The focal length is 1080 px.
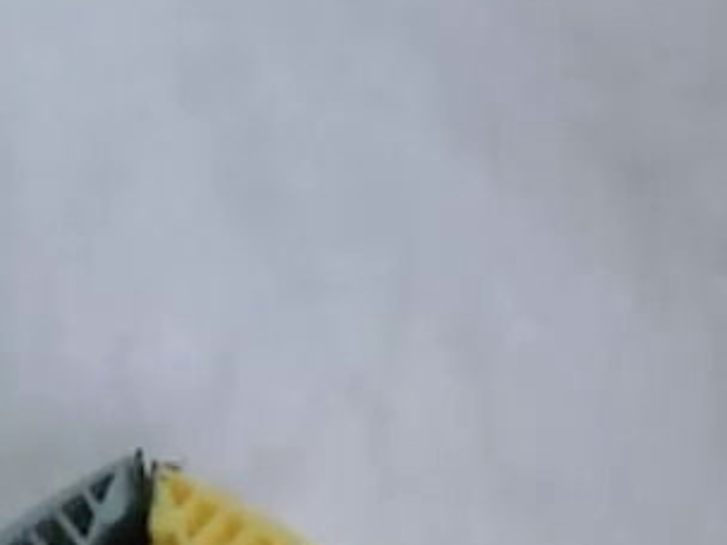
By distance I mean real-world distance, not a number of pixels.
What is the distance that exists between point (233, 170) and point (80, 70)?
0.037m

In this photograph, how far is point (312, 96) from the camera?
17.8cm

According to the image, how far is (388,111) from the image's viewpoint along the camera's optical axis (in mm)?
174

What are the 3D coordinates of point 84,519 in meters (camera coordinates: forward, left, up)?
(0.113, 0.030, -0.027)

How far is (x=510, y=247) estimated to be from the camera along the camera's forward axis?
6.43 inches

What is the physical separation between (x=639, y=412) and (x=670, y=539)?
0.017 m

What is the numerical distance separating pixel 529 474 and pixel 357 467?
2.4cm

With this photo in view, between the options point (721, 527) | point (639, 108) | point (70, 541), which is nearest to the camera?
point (70, 541)

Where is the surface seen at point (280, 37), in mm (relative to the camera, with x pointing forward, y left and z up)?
(182, 14, 40)

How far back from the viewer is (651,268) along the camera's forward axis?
159 mm

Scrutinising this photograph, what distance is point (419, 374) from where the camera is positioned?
16.0 centimetres

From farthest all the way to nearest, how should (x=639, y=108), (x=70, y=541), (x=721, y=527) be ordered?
(x=639, y=108) > (x=721, y=527) > (x=70, y=541)

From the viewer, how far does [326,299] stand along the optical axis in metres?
0.166

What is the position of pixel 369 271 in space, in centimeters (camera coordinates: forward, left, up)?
(16.6, -0.1, 0.0)

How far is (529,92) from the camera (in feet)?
0.560

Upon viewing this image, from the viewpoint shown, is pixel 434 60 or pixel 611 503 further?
pixel 434 60

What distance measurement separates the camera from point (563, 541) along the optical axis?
0.149 meters

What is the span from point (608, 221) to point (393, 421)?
42 mm

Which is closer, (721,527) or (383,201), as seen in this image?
(721,527)

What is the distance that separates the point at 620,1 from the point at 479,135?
29 millimetres

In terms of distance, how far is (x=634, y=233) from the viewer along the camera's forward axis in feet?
0.527

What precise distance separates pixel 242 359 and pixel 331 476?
0.023 meters

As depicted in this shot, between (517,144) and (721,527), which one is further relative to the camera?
(517,144)
